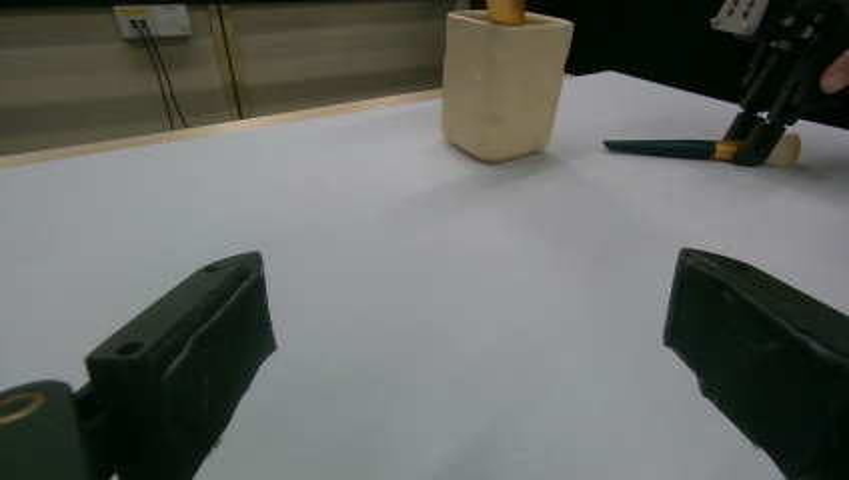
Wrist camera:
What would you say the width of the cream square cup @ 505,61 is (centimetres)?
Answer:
Looks like 9.9 cm.
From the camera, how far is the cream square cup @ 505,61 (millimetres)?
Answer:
I'd estimate 320 mm.
